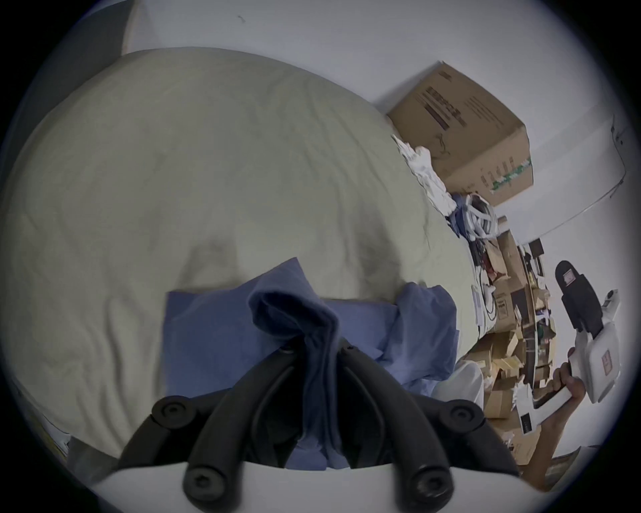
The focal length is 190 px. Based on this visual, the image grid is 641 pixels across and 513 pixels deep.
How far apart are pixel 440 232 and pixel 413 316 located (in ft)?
1.248

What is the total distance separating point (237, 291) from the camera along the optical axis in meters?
0.176

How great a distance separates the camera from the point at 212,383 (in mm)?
130

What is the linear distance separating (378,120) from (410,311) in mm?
812

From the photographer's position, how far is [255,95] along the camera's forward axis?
1.066 ft

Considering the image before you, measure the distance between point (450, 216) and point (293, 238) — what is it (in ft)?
2.126

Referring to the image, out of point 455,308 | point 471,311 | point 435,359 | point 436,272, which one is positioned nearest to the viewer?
point 435,359

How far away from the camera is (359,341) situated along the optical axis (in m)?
0.212

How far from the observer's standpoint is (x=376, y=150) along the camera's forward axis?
0.489 m

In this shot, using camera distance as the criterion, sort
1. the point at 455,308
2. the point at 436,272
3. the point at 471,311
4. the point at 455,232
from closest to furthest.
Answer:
the point at 455,308, the point at 436,272, the point at 471,311, the point at 455,232

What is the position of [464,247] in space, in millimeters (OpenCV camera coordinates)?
(585, -41, 628)

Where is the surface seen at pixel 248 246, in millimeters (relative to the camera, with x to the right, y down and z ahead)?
(-82, -13, 206)

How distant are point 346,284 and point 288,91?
0.550 meters

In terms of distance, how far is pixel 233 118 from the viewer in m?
0.263

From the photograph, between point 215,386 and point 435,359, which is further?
point 435,359

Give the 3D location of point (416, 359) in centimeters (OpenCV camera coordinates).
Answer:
(14.0, 14.9, 22.9)

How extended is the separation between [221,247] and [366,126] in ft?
2.052

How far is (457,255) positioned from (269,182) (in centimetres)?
62.8

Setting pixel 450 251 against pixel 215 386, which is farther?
pixel 450 251

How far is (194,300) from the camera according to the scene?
0.154m

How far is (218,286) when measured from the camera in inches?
6.84

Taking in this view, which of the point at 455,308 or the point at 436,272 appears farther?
the point at 436,272

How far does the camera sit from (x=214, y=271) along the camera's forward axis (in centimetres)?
17.6
